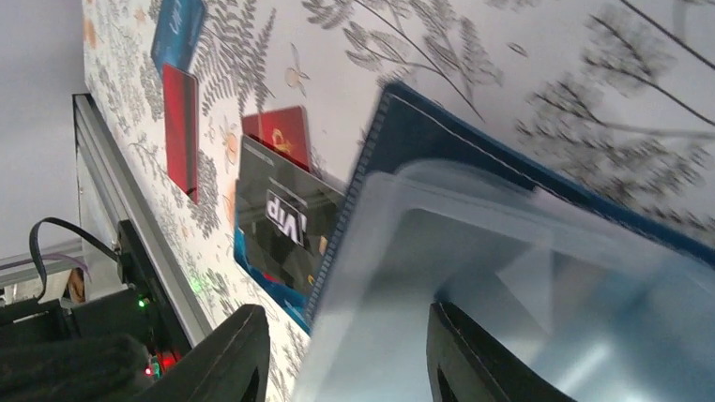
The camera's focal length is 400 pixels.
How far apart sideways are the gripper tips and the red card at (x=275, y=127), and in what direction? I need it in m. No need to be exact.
0.04 left
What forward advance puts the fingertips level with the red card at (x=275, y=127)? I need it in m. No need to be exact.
0.11
